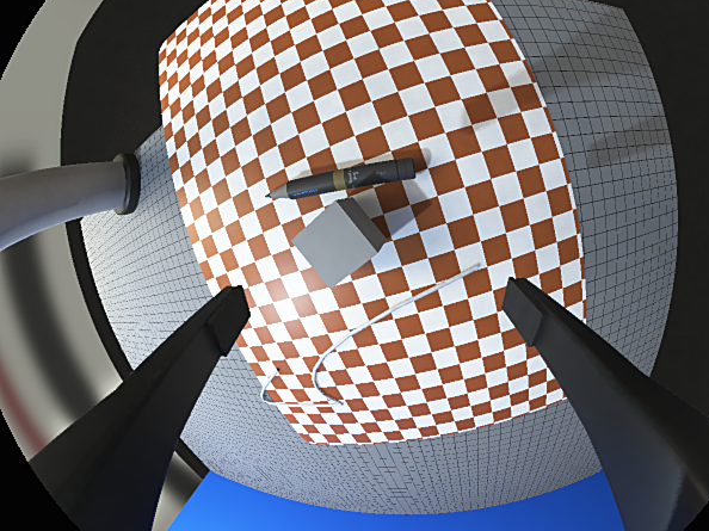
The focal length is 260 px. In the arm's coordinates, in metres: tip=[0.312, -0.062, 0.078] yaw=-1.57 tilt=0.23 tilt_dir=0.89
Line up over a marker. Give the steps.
Marker: at (347, 179)
Going straight down, the gripper lands at: (400, 240)
Offset right in the picture ≈ -0.035 m
Offset up in the picture ≈ 0.048 m
Picture right, in the arm's axes = (cos(yaw), sin(yaw)) = (cos(-1.57), sin(-1.57)) = (0.001, -1.000)
Picture up, in the arm's axes = (-sin(yaw), cos(yaw)) = (1.000, 0.001)
Move = offset right × picture right + offset up × picture up = -0.035 × (0.001, -1.000) + 0.048 × (1.000, 0.001) = (0.048, 0.035) m
Target = tip + move = (0.312, -0.062) + (0.048, 0.035) = (0.360, -0.027) m
Length of the move = √(0.048² + 0.035²) = 0.059 m
Lined up before moving (within 0.02 m)? 0.059 ≥ 0.02, so no
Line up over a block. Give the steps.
Block: at (339, 241)
Going straight down, the gripper lands at: (400, 240)
Offset right in the picture ≈ -0.035 m
Offset up in the picture ≈ 0.008 m
Picture right, in the arm's axes = (cos(yaw), sin(yaw)) = (cos(-1.57), sin(-1.57)) = (0.001, -1.000)
Picture up, in the arm's axes = (-sin(yaw), cos(yaw)) = (1.000, 0.001)
Move = offset right × picture right + offset up × picture up = -0.035 × (0.001, -1.000) + 0.008 × (1.000, 0.001) = (0.008, 0.035) m
Target = tip + move = (0.312, -0.062) + (0.008, 0.035) = (0.320, -0.027) m
Length of the move = √(0.008² + 0.035²) = 0.036 m
Lined up before moving (within 0.02 m)? 0.036 ≥ 0.02, so no
